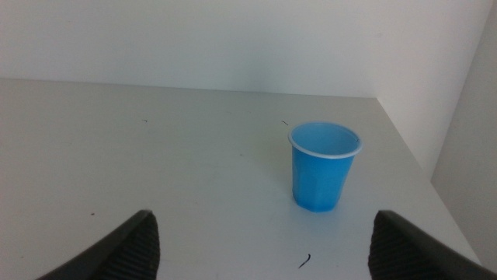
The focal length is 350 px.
The approach depth from the fingertips to the cup is about 7.8 inches.
In this image, the cup sits on the gripper's right.
